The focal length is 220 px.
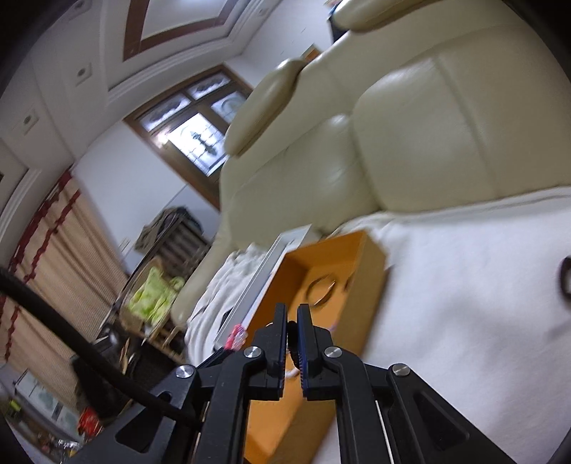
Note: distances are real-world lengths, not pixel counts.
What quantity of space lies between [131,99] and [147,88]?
31.8 centimetres

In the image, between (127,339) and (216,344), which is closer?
(216,344)

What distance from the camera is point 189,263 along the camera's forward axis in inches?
80.46

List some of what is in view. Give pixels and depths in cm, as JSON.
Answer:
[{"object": "orange box", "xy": [375, 271], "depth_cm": 27.0}]

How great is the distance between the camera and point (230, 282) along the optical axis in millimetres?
711

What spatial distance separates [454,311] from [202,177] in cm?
321.0

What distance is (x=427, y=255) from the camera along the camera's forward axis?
258mm

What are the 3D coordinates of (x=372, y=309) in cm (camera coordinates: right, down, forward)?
(10.6, 7.4, 25.6)

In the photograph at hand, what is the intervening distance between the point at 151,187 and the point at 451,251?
121.89 inches

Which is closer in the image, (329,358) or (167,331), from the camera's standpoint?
(329,358)

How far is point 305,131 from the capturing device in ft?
1.86

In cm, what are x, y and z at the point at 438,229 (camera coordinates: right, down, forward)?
(22.2, -3.3, 27.1)

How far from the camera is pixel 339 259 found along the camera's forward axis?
1.206 feet

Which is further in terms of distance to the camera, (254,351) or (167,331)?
(167,331)

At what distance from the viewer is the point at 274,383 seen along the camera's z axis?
6.7 centimetres

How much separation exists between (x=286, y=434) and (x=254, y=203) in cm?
68.9

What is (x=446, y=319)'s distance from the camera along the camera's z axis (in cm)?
17.9

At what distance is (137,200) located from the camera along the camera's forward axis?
2.30m
